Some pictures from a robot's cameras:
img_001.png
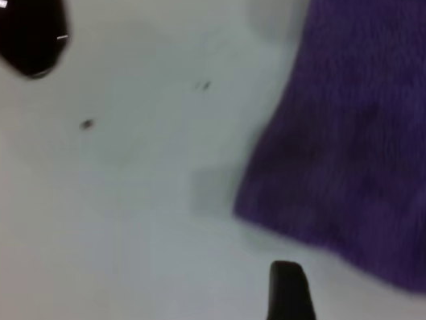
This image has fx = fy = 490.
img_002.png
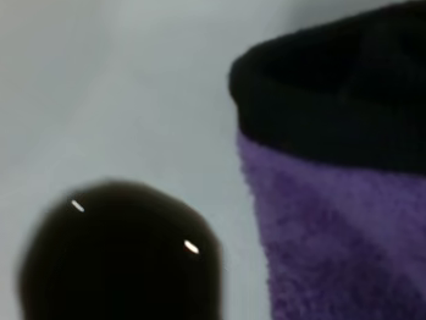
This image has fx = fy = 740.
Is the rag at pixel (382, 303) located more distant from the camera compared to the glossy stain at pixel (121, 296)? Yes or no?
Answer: No
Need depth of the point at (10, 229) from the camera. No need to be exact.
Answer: Roughly 6 inches
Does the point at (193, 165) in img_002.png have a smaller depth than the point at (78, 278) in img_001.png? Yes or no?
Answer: Yes
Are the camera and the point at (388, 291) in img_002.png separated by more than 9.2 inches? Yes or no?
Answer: No
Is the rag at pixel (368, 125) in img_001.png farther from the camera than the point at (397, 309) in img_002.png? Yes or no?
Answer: Yes
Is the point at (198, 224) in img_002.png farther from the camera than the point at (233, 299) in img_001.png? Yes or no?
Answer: No
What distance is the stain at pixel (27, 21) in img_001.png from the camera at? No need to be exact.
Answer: Roughly 8 inches
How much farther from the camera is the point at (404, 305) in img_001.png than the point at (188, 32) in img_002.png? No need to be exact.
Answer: 4 inches
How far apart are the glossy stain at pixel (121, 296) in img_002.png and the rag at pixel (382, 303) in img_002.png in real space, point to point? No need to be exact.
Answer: Roughly 2 inches
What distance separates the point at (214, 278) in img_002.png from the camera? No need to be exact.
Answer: Roughly 5 inches
